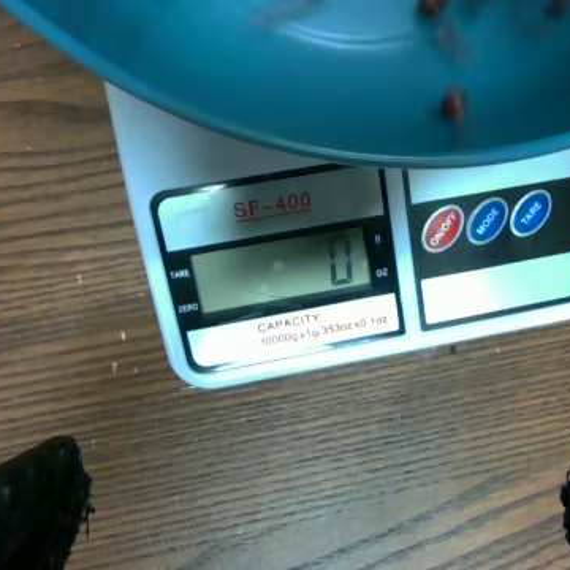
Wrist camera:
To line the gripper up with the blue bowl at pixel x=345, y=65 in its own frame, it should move 0.1 inches to the right and 2.6 inches up.
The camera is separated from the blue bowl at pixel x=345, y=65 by 5.3 inches.
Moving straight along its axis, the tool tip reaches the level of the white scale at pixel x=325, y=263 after 2.9 inches.
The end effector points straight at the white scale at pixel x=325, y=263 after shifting 0.1 inches to the left and 0.4 inches up.
